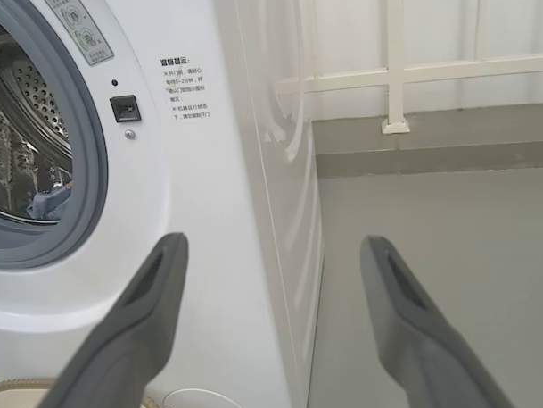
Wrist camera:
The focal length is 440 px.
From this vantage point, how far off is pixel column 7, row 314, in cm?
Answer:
51.0 centimetres
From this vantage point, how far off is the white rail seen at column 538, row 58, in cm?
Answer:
94.7 centimetres
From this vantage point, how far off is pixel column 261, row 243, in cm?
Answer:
37.9 centimetres
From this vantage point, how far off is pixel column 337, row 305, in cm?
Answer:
74.9 centimetres
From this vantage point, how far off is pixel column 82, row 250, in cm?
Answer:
44.0 centimetres
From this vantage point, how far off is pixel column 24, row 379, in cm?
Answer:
54.9 centimetres
